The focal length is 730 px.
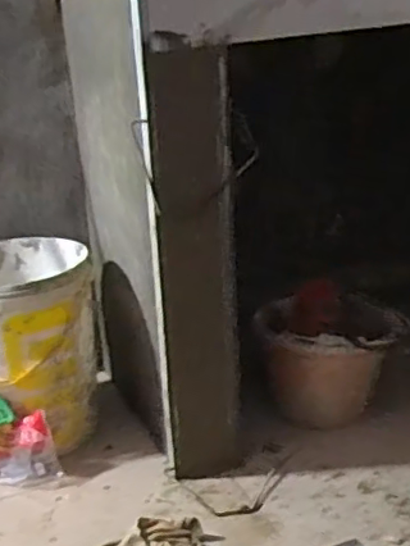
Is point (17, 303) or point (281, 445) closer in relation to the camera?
point (17, 303)

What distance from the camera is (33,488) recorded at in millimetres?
1230

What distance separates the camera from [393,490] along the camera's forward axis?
1.214 meters

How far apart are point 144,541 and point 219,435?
28.0cm

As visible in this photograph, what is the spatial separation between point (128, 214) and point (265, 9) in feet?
1.432

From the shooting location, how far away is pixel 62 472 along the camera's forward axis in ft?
4.105

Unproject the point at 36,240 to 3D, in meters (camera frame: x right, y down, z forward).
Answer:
(-0.363, -0.069, 1.563)

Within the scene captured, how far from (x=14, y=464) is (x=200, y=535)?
1.202 ft

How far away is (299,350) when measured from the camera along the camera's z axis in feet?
4.430

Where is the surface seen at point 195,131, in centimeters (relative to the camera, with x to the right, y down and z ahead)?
(-1.6, -20.6, 111.1)

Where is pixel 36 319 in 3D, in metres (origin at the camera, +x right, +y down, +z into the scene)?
(-0.290, 0.081, 1.236)

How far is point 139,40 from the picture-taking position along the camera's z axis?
3.436 ft

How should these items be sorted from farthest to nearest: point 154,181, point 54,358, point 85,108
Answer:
point 85,108, point 54,358, point 154,181

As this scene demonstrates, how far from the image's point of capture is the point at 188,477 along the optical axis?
4.189 ft

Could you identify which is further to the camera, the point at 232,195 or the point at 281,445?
the point at 281,445

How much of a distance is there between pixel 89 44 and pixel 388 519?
0.956 metres

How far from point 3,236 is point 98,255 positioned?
8.02 inches

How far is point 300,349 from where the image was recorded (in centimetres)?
135.0

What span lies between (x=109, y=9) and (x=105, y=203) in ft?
1.276

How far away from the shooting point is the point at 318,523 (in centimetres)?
116.6

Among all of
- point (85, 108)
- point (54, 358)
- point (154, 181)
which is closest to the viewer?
point (154, 181)

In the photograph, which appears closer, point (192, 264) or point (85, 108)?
point (192, 264)

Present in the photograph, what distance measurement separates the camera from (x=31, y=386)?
1.270m
